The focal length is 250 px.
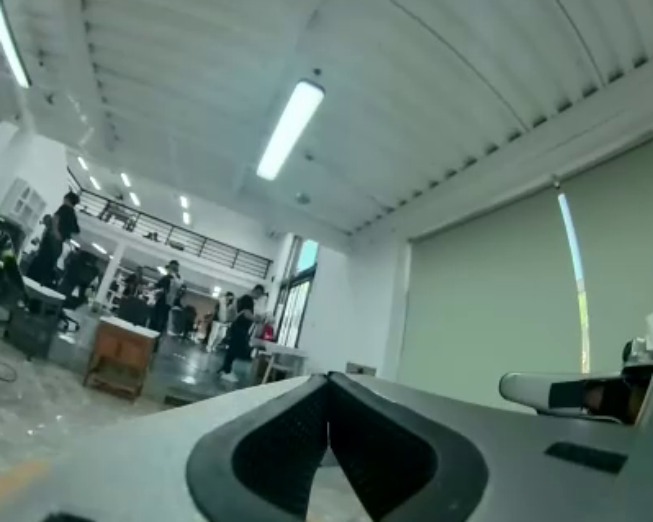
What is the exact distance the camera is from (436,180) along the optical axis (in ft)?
7.830

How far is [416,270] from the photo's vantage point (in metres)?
2.768

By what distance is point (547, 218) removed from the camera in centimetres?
158.5

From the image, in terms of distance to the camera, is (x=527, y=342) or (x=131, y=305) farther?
(x=131, y=305)

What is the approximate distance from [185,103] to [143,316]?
2.827 m

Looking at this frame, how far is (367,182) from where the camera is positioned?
2.647m

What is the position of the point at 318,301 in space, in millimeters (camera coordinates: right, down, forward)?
(-141, 720, 4323)

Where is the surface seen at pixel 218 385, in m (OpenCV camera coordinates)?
(-1.417, 1.660, 2.950)

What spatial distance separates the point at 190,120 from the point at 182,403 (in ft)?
9.515

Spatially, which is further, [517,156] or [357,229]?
[357,229]

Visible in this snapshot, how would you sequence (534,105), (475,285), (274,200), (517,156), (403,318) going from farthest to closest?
(274,200) > (403,318) > (475,285) > (517,156) > (534,105)

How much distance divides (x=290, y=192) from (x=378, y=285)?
161.3 cm

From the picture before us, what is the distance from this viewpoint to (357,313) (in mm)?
3163

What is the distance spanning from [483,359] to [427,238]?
1.473m

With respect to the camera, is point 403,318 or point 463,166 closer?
point 463,166

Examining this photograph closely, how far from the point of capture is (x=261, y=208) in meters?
3.320

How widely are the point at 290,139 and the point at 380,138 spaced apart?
810mm

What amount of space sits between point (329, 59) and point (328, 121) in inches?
22.29

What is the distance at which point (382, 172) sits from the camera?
8.036ft

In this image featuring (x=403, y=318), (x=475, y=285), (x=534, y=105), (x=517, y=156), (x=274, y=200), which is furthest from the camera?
(x=274, y=200)

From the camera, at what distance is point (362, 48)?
1.331 meters

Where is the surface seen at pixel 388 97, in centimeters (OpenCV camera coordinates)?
(47.9, -124.3, 165.5)

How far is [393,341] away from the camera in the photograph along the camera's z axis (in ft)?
8.326
